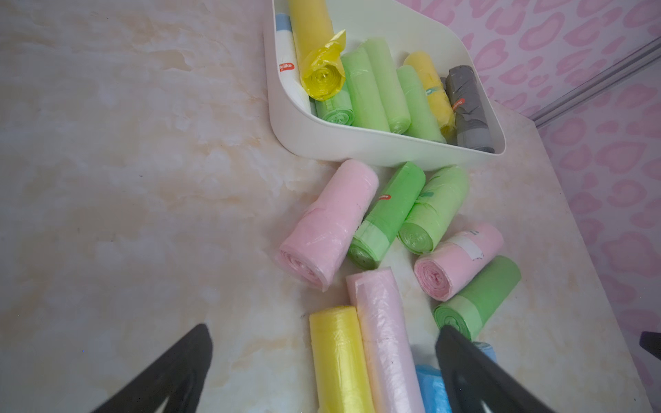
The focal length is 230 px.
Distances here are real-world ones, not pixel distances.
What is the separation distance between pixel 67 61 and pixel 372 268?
0.350 m

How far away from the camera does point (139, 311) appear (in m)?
0.176

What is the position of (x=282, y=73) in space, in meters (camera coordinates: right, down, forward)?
(-0.047, -0.141, 0.263)

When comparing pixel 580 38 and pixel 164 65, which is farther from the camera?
pixel 580 38

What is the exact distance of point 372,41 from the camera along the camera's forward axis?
35.4 cm

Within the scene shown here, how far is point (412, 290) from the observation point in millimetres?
285

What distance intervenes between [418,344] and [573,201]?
65.1cm

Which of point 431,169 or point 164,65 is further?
point 431,169

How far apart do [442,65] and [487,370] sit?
20.10 inches

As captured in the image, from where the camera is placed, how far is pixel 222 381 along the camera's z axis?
0.182 meters

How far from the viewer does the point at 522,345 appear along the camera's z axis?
13.03 inches

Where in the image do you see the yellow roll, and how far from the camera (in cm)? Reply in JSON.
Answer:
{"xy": [336, 358], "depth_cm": 18.0}

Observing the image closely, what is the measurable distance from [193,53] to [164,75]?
0.155 ft

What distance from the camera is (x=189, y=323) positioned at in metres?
0.186

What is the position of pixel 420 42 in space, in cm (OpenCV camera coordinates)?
(18.0, -28.3, 42.7)

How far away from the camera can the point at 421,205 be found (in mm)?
289

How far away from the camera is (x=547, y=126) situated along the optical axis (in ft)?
2.177

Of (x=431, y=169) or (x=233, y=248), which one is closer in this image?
(x=233, y=248)
